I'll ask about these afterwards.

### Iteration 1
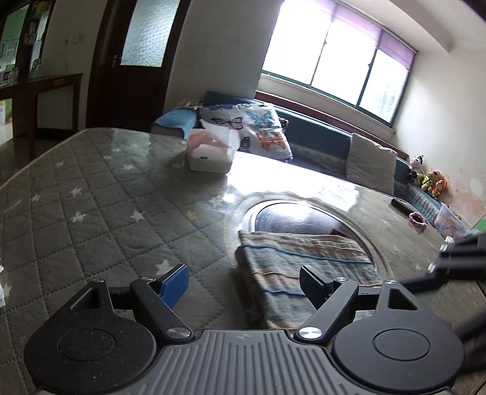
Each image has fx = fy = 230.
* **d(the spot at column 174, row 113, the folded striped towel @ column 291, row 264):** 1.38 metres
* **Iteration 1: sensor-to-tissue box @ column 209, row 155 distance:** 0.43 metres

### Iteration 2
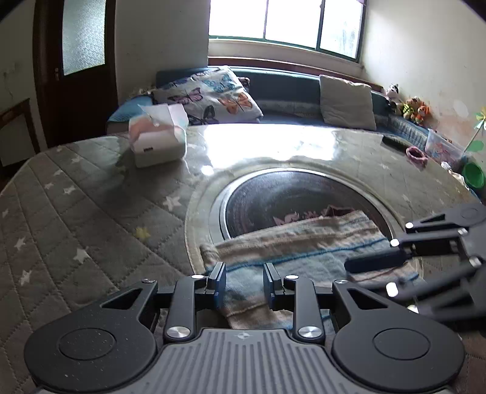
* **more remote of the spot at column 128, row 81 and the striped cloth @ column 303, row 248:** the spot at column 128, row 81
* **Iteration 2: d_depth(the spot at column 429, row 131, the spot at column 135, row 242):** 1.19 metres
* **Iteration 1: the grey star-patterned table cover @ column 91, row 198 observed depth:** 0.28 metres

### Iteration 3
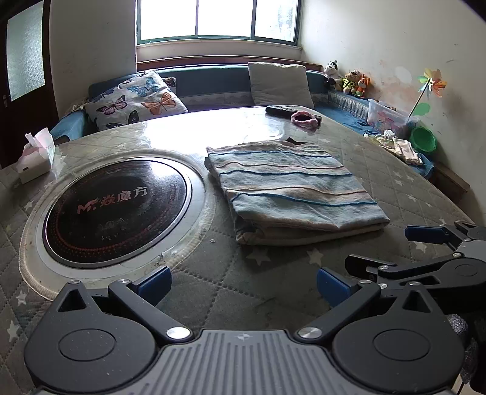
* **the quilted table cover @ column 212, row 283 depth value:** 0.19 metres
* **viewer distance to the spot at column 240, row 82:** 1.74 metres
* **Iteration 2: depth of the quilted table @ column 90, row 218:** 0.24 metres
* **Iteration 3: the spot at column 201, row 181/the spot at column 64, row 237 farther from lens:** the spot at column 201, row 181
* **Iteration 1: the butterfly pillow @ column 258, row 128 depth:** 1.53 metres
